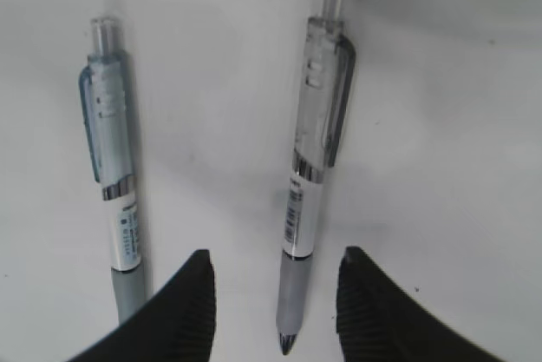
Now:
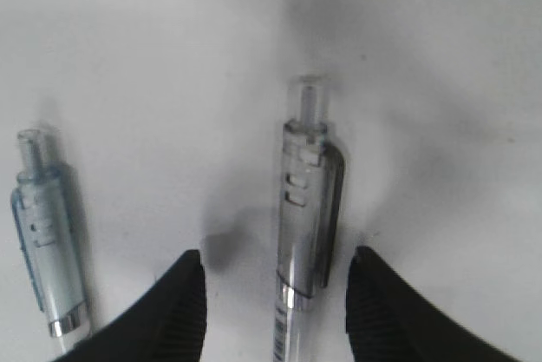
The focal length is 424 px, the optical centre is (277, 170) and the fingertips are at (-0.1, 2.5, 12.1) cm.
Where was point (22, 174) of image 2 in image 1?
[92, 55]
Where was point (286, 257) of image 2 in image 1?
[303, 135]
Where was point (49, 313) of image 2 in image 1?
[104, 179]
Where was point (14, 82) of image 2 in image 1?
out of view
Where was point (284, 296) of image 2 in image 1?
[299, 169]
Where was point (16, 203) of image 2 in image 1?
[84, 80]
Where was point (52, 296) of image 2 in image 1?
[108, 164]
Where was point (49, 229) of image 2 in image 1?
[111, 103]
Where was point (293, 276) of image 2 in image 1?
[307, 151]
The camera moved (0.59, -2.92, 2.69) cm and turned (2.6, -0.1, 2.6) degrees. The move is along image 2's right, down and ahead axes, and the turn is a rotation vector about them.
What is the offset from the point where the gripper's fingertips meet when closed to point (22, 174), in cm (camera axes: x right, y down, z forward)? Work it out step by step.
Match in image 1: (92, 55)
Lens distortion: small
Without the rotation = (92, 55) rotated by (-2.6, 0.1, -2.6) degrees = (90, 84)
Parallax in y = 84 - 174 = -90 px
Pixels from centre = 84 - 170 = -86 px
Depth = (focal length * move down - pixels from centre * move ahead) / parallax = (424 * (-2.92) - (-86) * 2.69) / (-90) = (-1238.08 - (-231.34)) / (-90) = -1006.74 / (-90) = 11.2 cm
Right of the camera = (x - centre x) * depth / focal length = (22 - 277) * 11.2 / 424 = -6.7 cm
Down from the camera = (y - centre y) * depth / focal length = (174 - 170) * 11.2 / 424 = 0.1 cm
Offset = (right, down, depth) - fingertips = (-6.7, 0.1, 11.2) - (-0.1, 2.5, 12.1) = (-6.6, -2.4, -0.9) cm
Between the fingers? no
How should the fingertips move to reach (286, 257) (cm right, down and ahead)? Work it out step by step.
Match in image 1: (303, 135)
Lens distortion: small
Without the rotation = (303, 135) rotated by (-2.6, 0.1, -2.6) degrees = (302, 153)
Parallax in y = 153 - 257 = -104 px
Pixels from centre = 153 - 170 = -17 px
Depth = (focal length * move down - pixels from centre * move ahead) / parallax = (424 * (-2.92) - (-17) * 2.69) / (-104) = (-1238.08 - (-45.73)) / (-104) = -1192.35 / (-104) = 11.5 cm
Right of the camera = (x - centre x) * depth / focal length = (286 - 277) * 11.5 / 424 = 0.2 cm
Down from the camera = (y - centre y) * depth / focal length = (257 - 170) * 11.5 / 424 = 2.4 cm
Offset = (right, down, depth) - fingertips = (0.2, 2.4, 11.5) - (-0.1, 2.5, 12.1) = (0.3, -0.1, -0.6) cm
Between the fingers? yes
